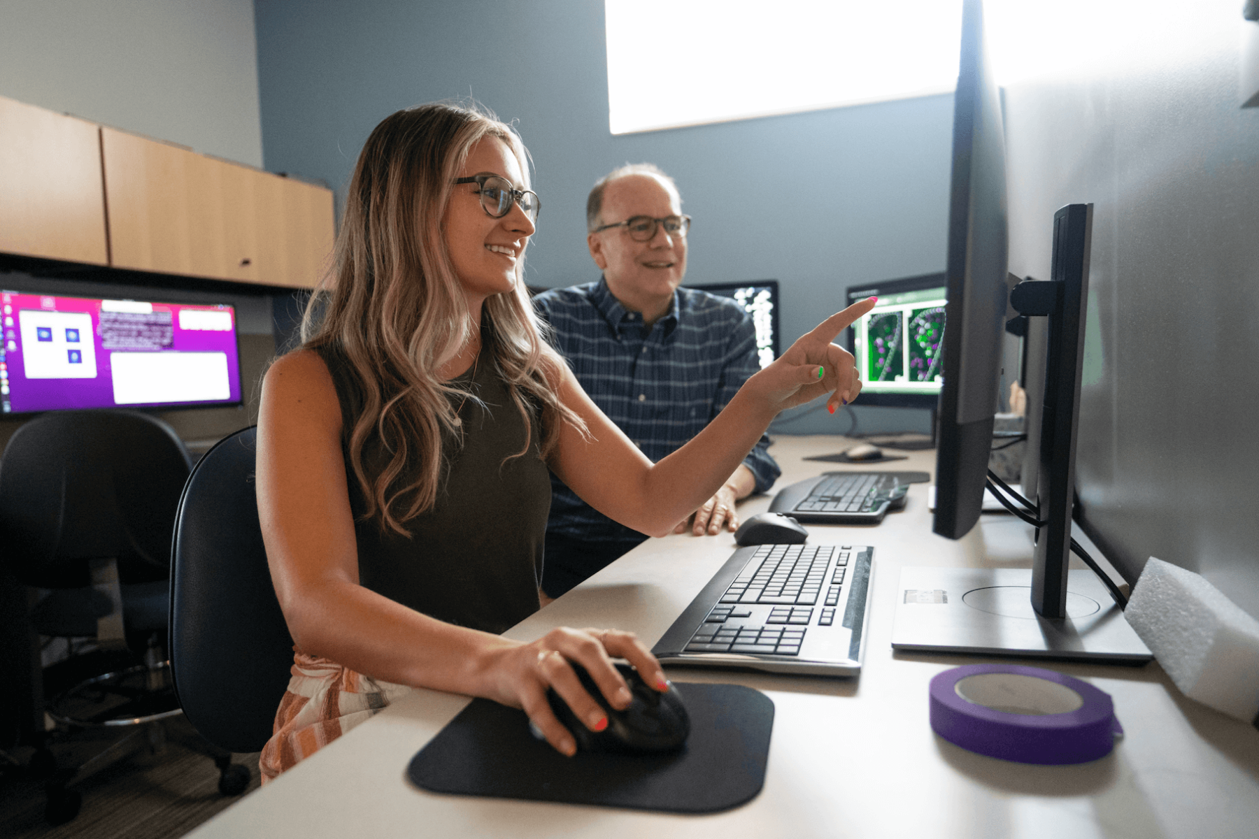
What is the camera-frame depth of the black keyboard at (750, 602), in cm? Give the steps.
Edges: (653, 648), (862, 660)
Real size parallel to the image plane ≈ 19.4 cm
Apparent size = √((862 − 653)² + (660 − 648)²) = 209 px
Focal length ≈ 770 px
Distance from the camera = focal length × real size ÷ apparent size = 770 × 19.4 ÷ 209 = 71.5 cm
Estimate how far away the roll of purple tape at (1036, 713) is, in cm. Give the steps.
Edges: (930, 707), (1120, 726)
Real size parallel to the image plane ≈ 11.9 cm
Apparent size = √((1120 − 930)² + (726 − 707)²) = 191 px
Distance from the camera = focal length × real size ÷ apparent size = 770 × 11.9 ÷ 191 = 48.0 cm
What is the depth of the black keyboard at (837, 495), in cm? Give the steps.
Edges: (775, 496), (903, 501)
Real size parallel to the image plane ≈ 21.8 cm
Apparent size = √((903 − 775)² + (501 − 496)²) = 128 px
Distance from the camera = focal length × real size ÷ apparent size = 770 × 21.8 ÷ 128 = 131.1 cm
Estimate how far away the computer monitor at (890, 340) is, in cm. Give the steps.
Edges: (896, 279), (896, 406)
Real size parallel to the image plane ≈ 33.2 cm
Apparent size = 406 − 279 = 127 px
Distance from the camera = focal length × real size ÷ apparent size = 770 × 33.2 ÷ 127 = 201.3 cm
